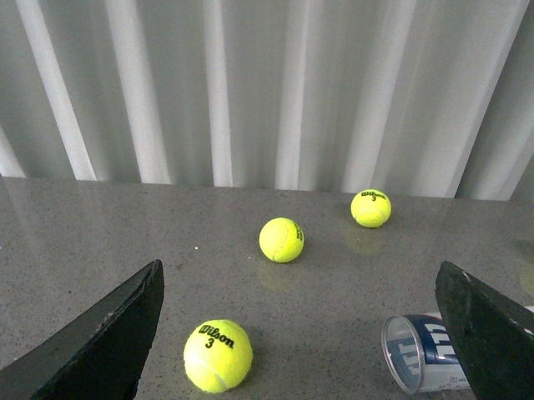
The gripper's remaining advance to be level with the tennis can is 11.4 cm.
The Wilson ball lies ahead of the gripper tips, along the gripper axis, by 12.0 cm.
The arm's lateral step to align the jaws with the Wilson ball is 5.4 cm left.
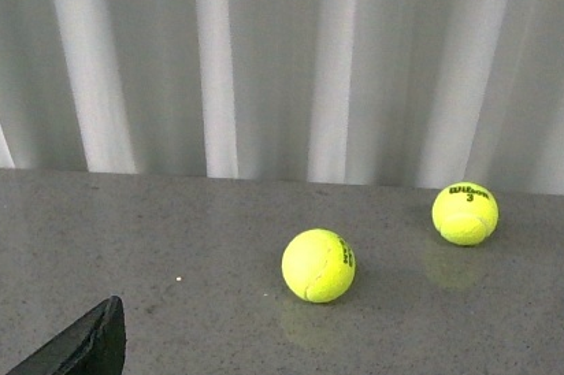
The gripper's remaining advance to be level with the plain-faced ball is 31.4 cm.
